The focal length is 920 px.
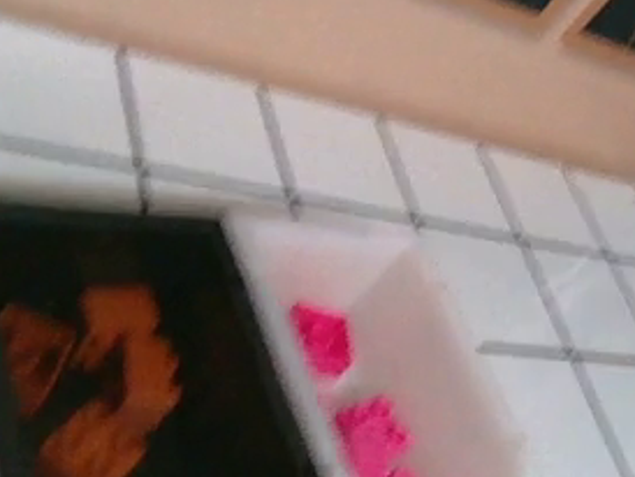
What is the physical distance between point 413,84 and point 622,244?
0.760 feet

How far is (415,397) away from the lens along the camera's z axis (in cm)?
46.2

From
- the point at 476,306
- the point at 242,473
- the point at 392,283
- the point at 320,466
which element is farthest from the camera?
the point at 476,306

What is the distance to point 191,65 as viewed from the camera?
600 mm

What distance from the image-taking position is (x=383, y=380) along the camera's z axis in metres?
0.482

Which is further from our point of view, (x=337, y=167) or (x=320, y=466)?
(x=337, y=167)

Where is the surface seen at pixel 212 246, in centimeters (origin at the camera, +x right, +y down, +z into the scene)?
(-4.5, 0.4, 39.5)

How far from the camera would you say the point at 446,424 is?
44.5cm

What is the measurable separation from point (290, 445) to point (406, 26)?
0.369 m

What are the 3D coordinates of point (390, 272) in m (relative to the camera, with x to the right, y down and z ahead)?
(0.038, 0.018, 0.478)

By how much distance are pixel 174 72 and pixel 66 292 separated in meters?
0.234

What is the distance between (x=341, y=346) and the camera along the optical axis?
47.8cm

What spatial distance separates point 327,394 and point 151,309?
114mm

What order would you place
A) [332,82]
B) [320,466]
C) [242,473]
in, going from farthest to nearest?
[332,82]
[242,473]
[320,466]

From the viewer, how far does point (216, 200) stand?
0.533m

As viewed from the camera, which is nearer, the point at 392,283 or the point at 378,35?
the point at 392,283

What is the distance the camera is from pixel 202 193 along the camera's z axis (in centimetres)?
53.1

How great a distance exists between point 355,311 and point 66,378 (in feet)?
0.547

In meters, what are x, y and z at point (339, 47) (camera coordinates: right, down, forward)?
(0.015, -0.128, 0.631)

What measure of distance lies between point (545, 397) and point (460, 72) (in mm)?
248

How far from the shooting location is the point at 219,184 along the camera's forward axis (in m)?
0.543

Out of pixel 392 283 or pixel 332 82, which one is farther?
pixel 332 82

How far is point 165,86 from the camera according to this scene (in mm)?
575
